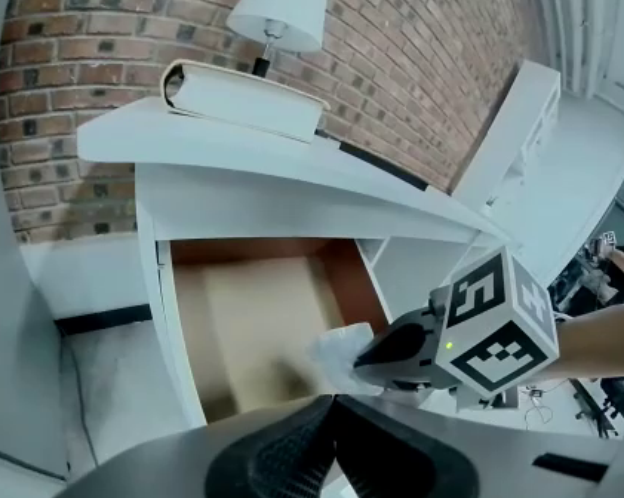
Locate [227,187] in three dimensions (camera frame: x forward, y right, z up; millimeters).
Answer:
(171, -65, 49)

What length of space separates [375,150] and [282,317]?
2.936ft

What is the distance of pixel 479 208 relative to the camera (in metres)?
1.34

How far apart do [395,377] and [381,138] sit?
100.0cm

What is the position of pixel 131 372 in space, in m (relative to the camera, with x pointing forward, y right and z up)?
(0.565, -0.616, -0.380)

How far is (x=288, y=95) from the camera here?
20.4cm

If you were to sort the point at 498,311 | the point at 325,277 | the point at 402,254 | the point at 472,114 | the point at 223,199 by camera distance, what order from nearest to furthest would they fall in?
the point at 498,311
the point at 223,199
the point at 325,277
the point at 402,254
the point at 472,114

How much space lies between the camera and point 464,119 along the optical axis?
3.751 feet

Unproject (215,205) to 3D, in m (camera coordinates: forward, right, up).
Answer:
(0.175, -0.076, 0.036)

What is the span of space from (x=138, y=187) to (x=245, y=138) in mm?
80

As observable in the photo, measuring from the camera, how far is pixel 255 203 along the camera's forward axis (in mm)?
193

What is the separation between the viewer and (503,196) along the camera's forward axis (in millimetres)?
1592

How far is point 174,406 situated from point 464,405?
0.82 m

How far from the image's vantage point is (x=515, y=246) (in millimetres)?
1140

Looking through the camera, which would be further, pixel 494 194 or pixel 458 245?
pixel 494 194

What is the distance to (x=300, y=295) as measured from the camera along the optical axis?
1.251 feet

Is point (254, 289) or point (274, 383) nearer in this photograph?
point (274, 383)

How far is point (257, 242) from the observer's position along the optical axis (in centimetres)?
34.6

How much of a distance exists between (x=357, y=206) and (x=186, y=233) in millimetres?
181

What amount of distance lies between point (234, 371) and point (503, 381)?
0.963 feet

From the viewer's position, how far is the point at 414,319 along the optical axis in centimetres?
22.3

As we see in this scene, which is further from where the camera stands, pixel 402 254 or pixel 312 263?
pixel 402 254

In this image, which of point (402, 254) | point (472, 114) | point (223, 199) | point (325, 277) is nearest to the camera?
point (223, 199)
